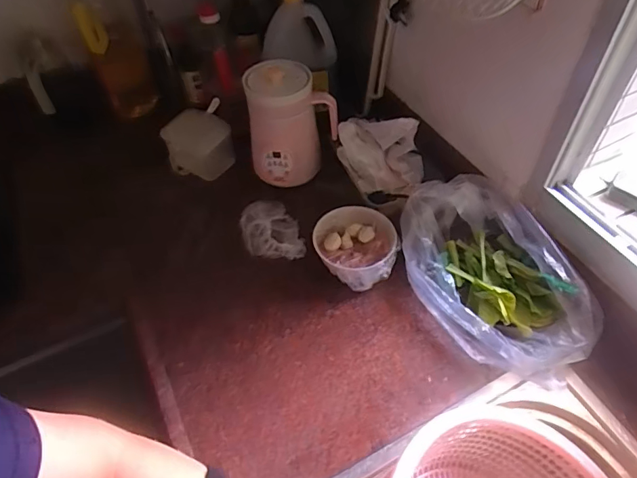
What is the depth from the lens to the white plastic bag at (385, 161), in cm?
75.8
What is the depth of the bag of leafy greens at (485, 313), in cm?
63.8
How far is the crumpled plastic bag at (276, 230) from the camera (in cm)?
73.6
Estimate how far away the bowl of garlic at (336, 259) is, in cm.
70.6
